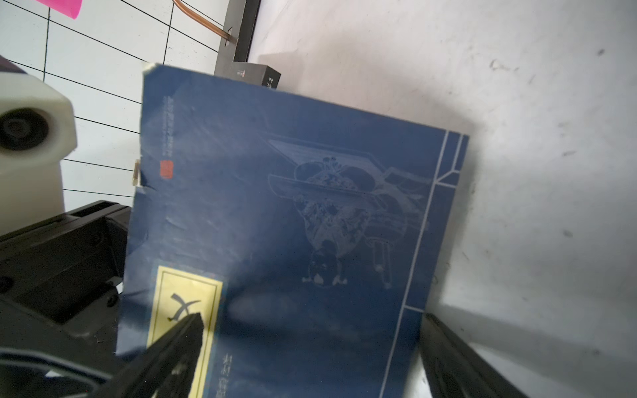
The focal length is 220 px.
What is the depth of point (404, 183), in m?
0.09
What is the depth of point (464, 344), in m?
0.08
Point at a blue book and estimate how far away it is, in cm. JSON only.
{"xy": [295, 195], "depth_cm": 9.0}
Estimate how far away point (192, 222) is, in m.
0.09
